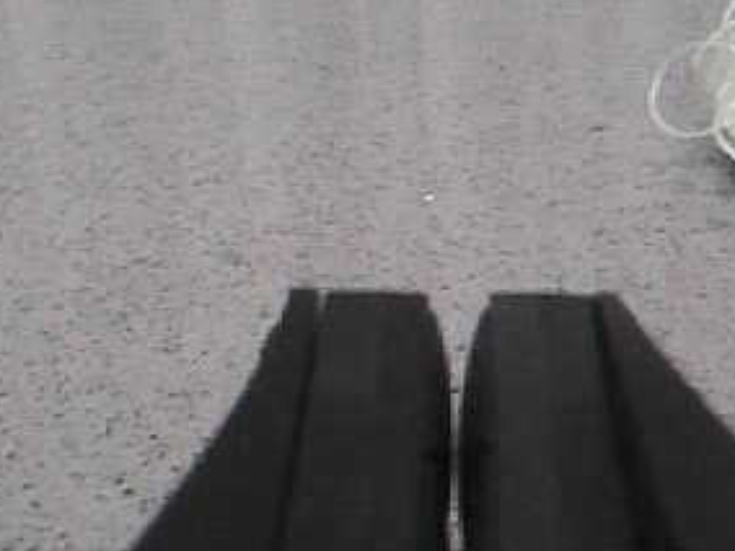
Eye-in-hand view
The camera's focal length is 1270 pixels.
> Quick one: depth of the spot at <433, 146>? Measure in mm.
458 mm
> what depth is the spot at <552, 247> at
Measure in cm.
38 cm
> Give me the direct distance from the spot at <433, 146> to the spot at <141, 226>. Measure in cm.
11 cm
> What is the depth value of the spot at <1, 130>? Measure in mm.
496 mm
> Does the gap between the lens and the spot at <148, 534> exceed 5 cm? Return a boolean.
True
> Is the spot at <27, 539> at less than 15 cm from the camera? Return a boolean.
False
